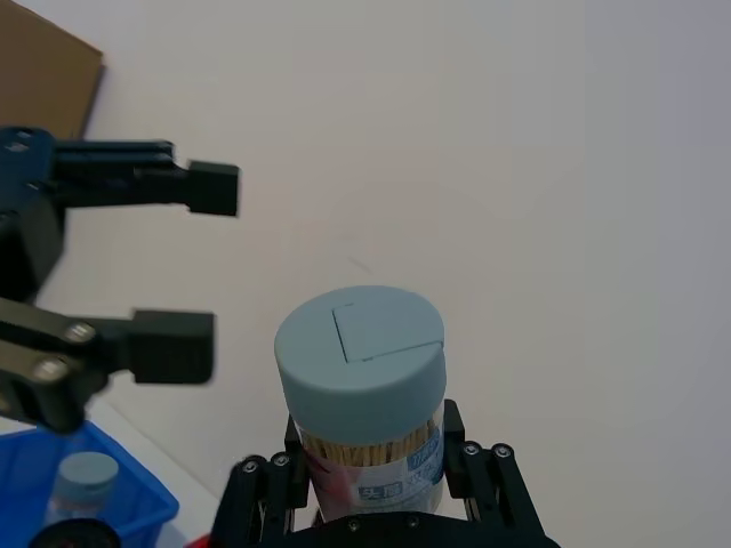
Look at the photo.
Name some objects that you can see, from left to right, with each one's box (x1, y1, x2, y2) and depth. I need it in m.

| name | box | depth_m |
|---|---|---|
| blue plastic bin | [0, 422, 179, 548] | 0.444 |
| cardboard box | [0, 0, 103, 139] | 0.650 |

